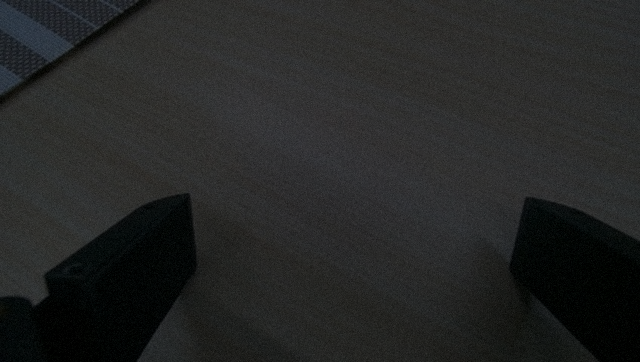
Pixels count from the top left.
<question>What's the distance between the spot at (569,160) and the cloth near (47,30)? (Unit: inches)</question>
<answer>8.4</answer>
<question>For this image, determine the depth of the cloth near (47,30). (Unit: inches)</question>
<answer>5.5</answer>
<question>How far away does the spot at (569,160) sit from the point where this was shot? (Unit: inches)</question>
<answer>4.4</answer>
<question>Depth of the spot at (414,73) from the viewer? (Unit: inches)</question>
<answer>5.1</answer>
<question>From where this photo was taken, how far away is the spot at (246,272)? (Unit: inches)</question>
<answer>3.7</answer>
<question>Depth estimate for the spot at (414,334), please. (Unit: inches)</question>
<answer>3.4</answer>
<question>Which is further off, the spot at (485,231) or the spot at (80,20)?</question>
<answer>spot at (80,20)</answer>
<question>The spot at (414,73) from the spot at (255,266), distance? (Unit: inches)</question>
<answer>3.7</answer>
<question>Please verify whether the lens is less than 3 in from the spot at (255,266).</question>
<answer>no</answer>
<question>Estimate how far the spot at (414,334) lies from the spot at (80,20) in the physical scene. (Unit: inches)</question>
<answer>7.1</answer>
